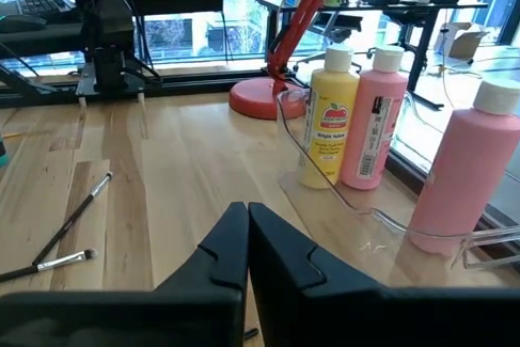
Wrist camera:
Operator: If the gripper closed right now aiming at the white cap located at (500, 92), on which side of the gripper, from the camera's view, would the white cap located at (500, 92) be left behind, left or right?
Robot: Right
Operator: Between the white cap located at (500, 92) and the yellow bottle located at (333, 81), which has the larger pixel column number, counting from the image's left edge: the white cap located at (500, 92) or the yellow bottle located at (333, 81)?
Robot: The white cap
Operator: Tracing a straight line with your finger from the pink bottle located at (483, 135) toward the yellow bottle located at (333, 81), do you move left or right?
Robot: Left
